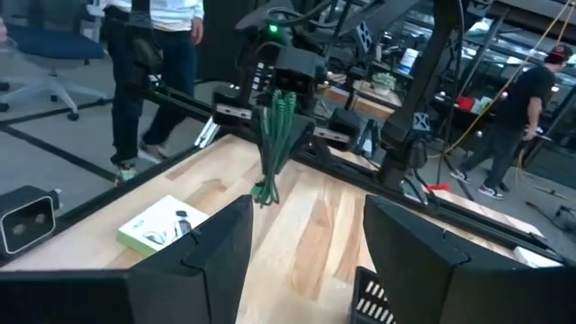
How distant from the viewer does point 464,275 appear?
5.6cm

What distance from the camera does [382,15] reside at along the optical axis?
0.418 m

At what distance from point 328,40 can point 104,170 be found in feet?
5.773

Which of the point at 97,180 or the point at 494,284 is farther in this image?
the point at 97,180

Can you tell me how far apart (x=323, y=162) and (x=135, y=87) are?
473 millimetres

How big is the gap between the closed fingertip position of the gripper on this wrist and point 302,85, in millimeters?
251

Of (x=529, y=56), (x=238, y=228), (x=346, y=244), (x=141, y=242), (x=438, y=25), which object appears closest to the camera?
(x=238, y=228)

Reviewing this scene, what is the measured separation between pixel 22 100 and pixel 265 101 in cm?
265.4

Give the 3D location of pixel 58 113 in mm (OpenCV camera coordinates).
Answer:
(-1670, -331, 2126)

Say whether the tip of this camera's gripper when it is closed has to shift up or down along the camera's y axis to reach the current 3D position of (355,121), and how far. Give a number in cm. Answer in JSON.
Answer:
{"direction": "up", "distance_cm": 6.4}

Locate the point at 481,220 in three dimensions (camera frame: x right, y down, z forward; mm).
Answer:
(413, 131, 618)

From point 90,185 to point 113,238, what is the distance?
153.8cm

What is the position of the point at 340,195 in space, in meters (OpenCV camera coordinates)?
(0.102, 0.070, 0.560)

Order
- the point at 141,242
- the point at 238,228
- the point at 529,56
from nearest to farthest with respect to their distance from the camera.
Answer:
the point at 238,228 < the point at 141,242 < the point at 529,56

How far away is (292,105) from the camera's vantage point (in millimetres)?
266

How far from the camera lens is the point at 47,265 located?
26.5cm

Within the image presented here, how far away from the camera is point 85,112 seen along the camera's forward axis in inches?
88.92

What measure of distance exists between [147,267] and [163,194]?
373 millimetres

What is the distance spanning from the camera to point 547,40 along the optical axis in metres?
3.313

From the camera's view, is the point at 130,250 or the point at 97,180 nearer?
the point at 130,250

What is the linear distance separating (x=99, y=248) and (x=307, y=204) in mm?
300

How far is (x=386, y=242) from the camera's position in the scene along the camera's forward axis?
87mm

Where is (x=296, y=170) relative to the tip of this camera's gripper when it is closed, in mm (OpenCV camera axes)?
(9, 5, 487)

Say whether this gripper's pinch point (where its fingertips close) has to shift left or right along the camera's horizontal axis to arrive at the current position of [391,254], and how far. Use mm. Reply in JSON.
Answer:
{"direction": "right", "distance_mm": 20}

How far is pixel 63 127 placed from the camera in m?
1.987

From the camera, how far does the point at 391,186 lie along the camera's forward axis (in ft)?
1.986

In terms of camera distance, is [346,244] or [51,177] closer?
[346,244]
